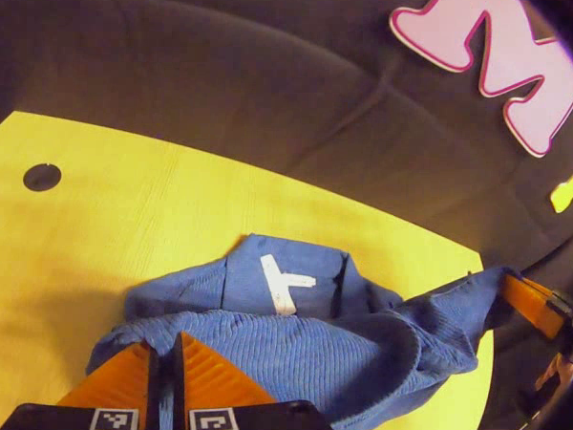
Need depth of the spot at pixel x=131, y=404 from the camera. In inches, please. about 2.8 inches
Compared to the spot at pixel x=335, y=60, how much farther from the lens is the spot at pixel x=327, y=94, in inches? about 1.8 inches
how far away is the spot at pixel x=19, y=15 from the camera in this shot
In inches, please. about 6.7 inches
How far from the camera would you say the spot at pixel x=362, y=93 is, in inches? about 13.6 inches
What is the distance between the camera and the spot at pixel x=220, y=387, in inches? about 3.5 inches
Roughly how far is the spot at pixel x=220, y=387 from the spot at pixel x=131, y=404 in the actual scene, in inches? about 1.2 inches
